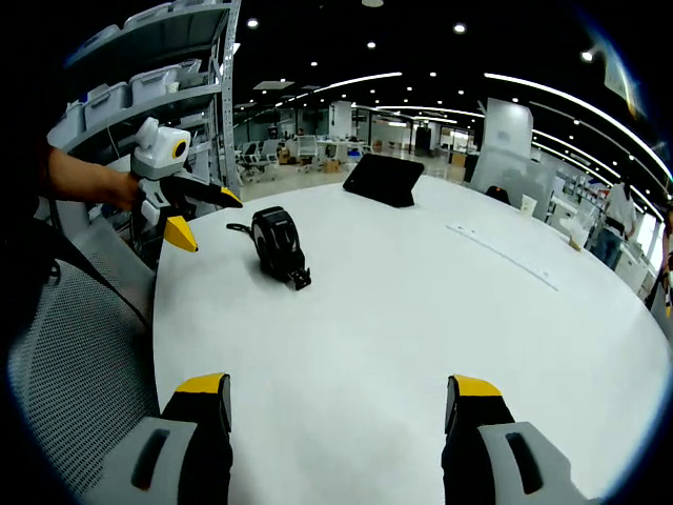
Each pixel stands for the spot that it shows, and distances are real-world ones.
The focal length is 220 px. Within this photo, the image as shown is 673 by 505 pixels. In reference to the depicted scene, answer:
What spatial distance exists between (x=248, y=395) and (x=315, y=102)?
625.0 cm

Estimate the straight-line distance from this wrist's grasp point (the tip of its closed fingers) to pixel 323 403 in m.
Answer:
0.064

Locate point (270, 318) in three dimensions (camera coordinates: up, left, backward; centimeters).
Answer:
(-5.7, 7.7, -23.9)

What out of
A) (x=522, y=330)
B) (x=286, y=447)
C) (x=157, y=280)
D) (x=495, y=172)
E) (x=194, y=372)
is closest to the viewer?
(x=286, y=447)

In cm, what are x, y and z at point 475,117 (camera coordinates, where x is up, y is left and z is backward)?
(351.0, -320.4, -358.7)

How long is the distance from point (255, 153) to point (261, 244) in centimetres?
478.8

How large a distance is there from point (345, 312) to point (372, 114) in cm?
593.6

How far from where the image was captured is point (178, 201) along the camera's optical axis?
0.254 m

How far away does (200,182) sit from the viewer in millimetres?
267

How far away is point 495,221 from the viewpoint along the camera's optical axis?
1.746 feet

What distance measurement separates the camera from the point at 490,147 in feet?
2.775

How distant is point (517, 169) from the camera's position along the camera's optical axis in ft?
2.454

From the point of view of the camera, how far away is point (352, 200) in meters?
0.578

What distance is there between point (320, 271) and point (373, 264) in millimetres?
80

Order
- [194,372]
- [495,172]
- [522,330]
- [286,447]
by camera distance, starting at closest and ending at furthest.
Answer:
[286,447] → [194,372] → [522,330] → [495,172]

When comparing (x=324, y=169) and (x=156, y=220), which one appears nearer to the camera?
(x=156, y=220)

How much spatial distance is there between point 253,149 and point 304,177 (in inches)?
66.24

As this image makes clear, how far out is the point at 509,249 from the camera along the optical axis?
39.1 centimetres

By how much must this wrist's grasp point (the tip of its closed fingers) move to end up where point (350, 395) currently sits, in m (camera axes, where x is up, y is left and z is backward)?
(-0.047, -0.006, -0.042)

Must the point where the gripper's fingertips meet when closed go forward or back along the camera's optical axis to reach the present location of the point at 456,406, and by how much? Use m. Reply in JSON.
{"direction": "back", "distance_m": 0.050}

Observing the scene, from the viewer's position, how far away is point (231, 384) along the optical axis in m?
0.167

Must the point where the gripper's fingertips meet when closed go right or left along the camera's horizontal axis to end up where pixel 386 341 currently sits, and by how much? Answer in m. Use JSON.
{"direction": "right", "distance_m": 0.045}

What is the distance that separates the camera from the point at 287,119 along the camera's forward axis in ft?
15.461

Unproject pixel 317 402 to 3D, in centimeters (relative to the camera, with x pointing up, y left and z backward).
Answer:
(-11.2, 1.8, -16.1)

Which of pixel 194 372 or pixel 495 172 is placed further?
pixel 495 172

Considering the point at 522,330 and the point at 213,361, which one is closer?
the point at 213,361

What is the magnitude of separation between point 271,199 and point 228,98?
0.633m
